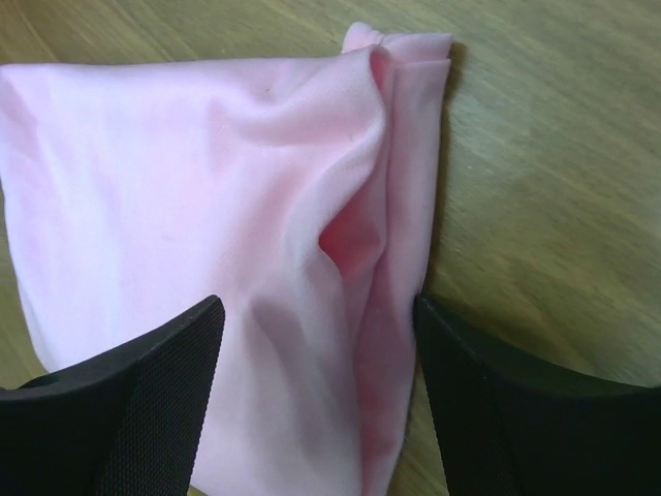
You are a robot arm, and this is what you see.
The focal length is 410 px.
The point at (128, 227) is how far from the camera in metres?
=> About 0.194 m.
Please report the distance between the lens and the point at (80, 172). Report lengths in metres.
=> About 0.206 m.
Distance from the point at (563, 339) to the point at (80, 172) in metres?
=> About 0.229 m.
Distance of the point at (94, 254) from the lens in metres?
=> About 0.209 m.
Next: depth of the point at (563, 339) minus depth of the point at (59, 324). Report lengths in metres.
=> About -0.096 m.
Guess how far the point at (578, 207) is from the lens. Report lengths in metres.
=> About 0.121 m.
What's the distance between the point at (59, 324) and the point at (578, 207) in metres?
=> About 0.256 m.
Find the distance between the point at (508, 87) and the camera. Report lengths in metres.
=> About 0.127 m.
